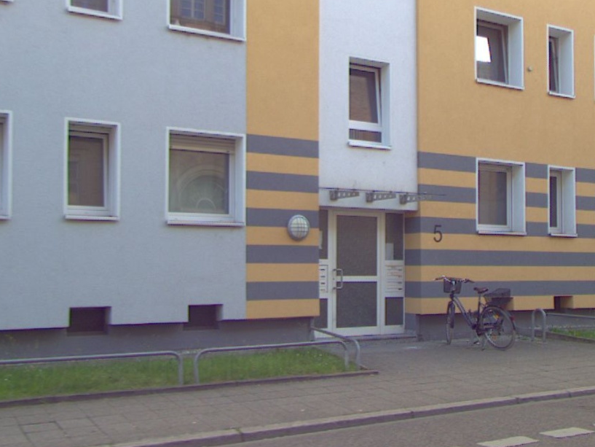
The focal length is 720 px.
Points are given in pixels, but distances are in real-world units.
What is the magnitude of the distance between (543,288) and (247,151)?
683cm

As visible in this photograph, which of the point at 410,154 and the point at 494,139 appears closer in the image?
the point at 410,154

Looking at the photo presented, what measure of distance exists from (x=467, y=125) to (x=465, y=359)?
5055 mm

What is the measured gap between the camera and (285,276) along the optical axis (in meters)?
11.4

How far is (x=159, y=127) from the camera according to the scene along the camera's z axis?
10.5 metres

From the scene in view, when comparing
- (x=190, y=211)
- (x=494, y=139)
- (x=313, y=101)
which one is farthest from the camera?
(x=494, y=139)

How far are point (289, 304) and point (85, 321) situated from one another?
3.11 m

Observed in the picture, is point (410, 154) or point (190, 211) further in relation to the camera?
point (410, 154)

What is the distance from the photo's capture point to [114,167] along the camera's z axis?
33.7 feet

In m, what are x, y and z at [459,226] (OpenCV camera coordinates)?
(3.03, 0.05, 13.23)

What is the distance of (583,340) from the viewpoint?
39.5 ft

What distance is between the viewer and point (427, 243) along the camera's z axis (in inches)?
506

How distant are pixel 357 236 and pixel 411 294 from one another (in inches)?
54.8

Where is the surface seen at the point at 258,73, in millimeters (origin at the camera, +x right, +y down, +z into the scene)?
(-603, -2277, 11402)

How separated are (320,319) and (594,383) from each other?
484 cm

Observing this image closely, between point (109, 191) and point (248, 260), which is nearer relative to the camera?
point (109, 191)

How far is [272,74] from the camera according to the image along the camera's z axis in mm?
11500

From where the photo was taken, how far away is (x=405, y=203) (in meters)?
12.7

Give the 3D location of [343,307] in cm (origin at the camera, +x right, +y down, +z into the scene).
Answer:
(82, 140, 1247)

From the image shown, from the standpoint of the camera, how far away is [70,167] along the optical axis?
10.4m

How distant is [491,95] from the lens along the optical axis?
13757 millimetres

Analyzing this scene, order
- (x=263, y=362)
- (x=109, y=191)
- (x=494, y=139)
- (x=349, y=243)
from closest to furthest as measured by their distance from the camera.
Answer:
1. (x=263, y=362)
2. (x=109, y=191)
3. (x=349, y=243)
4. (x=494, y=139)

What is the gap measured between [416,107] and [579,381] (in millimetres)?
5866
